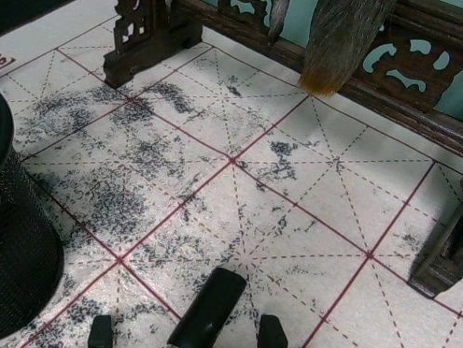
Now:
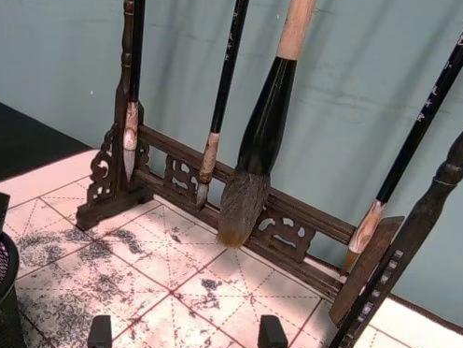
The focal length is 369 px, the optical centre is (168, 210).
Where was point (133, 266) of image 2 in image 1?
[182, 129]
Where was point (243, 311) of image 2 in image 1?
[327, 182]
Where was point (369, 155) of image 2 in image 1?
out of view
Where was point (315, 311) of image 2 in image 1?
[426, 180]
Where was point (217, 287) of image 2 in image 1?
[291, 152]
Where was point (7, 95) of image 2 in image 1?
out of view
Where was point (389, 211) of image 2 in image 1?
out of view
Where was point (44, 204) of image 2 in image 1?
[63, 57]
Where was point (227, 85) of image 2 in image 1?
out of view
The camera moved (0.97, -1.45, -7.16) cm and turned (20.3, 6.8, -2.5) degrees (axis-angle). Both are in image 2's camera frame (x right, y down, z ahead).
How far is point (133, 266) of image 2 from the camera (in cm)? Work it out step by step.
In image 1: (182, 129)
Lens distortion: small
Corrected for the turn = (182, 129) rotated by (-20.3, -6.8, 2.5) degrees = (138, 261)
Parallax in x = 138 - 133 = 5 px, too small to triangulate
Depth ≈ 33.8 cm
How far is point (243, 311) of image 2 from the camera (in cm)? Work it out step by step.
In image 1: (327, 182)
Lens distortion: small
Corrected for the turn = (327, 182) rotated by (-20.3, -6.8, 2.5) degrees = (280, 320)
Parallax in x = 280 - 243 = 37 px
Pixels from centre = 280 - 168 = 112 px
Depth = (focal length * move right - pixels from centre * move ahead) / parallax = (369 * 0.97 - 112 * (-7.16)) / 37 = (357.93 - (-801.92)) / 37 = 1159.85 / 37 = 31.3 cm
